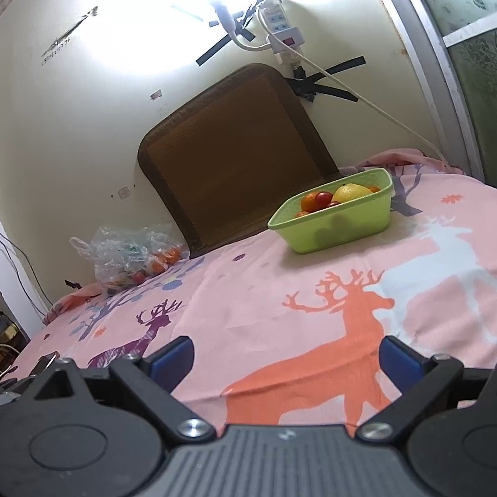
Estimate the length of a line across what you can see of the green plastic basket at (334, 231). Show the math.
Physical size ≈ 16.2 cm
Opposite edges: (275, 231), (394, 191)
Size in pixels = √((394 - 275)² + (231 - 191)²) = 126 px
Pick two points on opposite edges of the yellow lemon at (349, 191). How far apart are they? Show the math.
Physical size ≈ 4.7 cm
Opposite edges: (332, 197), (365, 187)
Size in pixels = √((365 - 332)² + (197 - 187)²) = 34 px
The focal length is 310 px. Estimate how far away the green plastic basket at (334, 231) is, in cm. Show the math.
Depth = focal length · physical size / size in pixels = 310 · 16.2 / 126 = 39.9 cm
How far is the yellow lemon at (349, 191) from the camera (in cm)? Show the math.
Depth = focal length · physical size / size in pixels = 310 · 4.7 / 34 = 42.9 cm
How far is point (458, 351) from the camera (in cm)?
18.6
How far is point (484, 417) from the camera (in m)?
0.052
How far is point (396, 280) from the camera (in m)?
0.279
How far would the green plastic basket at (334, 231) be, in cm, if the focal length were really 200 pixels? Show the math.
Depth = focal length · physical size / size in pixels = 200 · 16.2 / 126 = 25.7 cm
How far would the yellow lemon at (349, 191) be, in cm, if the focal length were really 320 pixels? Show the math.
Depth = focal length · physical size / size in pixels = 320 · 4.7 / 34 = 44.2 cm
